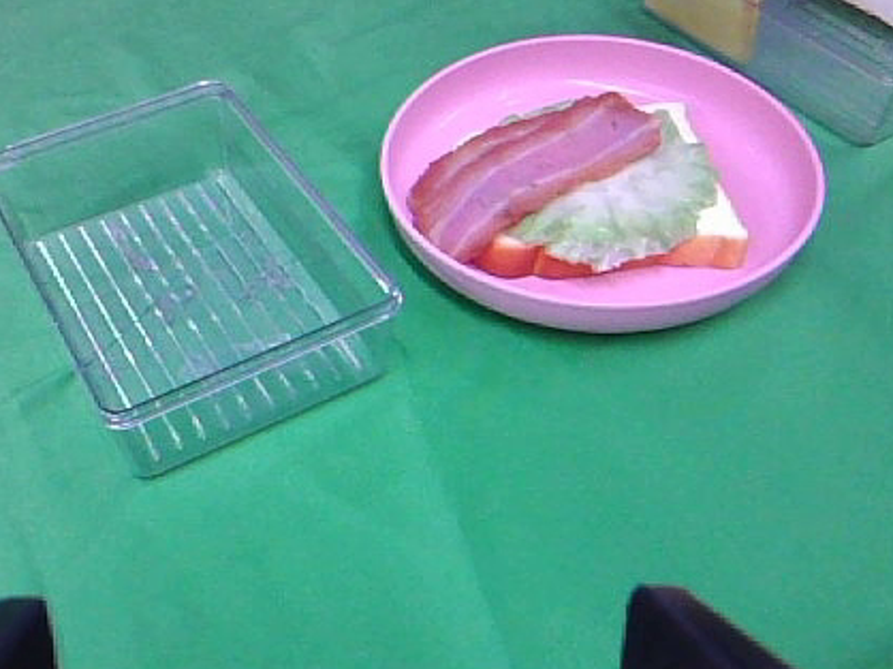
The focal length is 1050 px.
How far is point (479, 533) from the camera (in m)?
0.415
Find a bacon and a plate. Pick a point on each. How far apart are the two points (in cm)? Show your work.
Bacon: pixel (492, 180), depth ≈ 50.5 cm
Plate: pixel (768, 159), depth ≈ 53.3 cm
Difference in the image plane ≈ 14.3 cm
Depth difference = 53.3 − 50.5 = 2.8 cm
Distance = √(difference in the image plane² + depth difference²) = √(14.3² + 2.8²) = 14.6 cm
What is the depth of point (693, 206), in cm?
49.9
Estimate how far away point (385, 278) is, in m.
0.441
